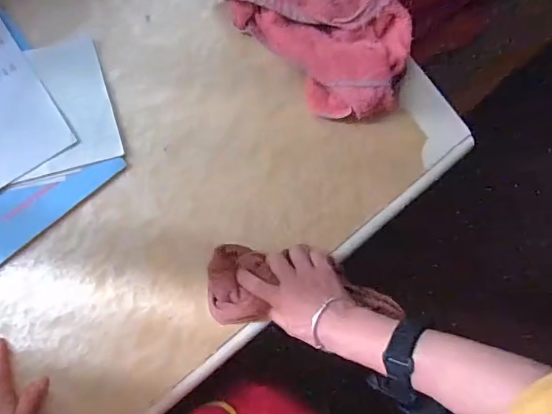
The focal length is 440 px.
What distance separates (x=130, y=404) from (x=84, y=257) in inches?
7.13

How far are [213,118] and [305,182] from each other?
138mm

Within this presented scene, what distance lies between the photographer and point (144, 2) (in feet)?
1.72

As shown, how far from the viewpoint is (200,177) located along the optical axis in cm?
53.1

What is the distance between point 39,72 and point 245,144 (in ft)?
0.84

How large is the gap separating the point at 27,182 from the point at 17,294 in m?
0.13

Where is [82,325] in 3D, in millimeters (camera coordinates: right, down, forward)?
(-226, 139, 488)

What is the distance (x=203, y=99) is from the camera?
1.754 feet

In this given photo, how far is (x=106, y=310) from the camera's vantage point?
494 millimetres

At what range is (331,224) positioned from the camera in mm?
564

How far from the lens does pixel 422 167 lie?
1.971 feet

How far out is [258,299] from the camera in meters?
0.51

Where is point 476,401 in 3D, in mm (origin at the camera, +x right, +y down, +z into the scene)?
(153, 153, 375)

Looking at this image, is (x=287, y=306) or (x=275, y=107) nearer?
(x=287, y=306)

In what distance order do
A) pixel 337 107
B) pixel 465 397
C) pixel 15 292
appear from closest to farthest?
pixel 465 397, pixel 15 292, pixel 337 107

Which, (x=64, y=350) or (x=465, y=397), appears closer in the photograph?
(x=465, y=397)

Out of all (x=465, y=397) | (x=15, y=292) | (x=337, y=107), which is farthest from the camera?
(x=337, y=107)

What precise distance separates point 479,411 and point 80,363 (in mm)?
398

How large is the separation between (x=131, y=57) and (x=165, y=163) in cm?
13.3

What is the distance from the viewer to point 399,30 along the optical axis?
564 millimetres

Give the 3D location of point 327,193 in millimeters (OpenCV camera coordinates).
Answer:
(60, -16, 568)

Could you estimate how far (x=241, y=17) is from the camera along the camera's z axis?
543 millimetres
